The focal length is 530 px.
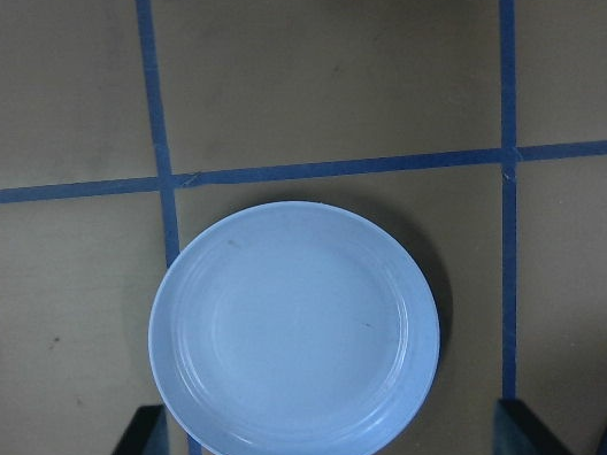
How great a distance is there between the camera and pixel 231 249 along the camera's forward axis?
37.3 centimetres

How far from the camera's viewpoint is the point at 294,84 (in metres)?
0.363

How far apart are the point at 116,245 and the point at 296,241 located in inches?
5.10

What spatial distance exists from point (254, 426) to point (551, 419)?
0.224 metres

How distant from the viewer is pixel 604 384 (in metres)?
0.405

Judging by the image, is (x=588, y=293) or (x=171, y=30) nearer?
(x=171, y=30)

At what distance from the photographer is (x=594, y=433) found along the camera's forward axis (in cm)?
41.2

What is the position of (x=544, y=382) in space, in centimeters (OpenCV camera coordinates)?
(17.9, 11.5, 40.4)

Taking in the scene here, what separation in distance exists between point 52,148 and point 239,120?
0.133m

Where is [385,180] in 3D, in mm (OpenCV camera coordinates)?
(57, -33, 375)

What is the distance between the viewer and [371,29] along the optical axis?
356 mm

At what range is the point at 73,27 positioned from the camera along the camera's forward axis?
1.161ft

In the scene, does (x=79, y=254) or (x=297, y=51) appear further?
(x=79, y=254)

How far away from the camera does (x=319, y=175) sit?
0.374 m

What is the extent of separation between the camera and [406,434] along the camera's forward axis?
412 mm

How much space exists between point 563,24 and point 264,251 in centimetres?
25.1

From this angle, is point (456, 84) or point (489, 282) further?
point (489, 282)

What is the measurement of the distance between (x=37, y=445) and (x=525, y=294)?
38.7cm

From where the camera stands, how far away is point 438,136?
370 mm

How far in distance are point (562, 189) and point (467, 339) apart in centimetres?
12.6

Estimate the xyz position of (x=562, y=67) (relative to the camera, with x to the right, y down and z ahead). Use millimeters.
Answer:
(174, -108, 362)
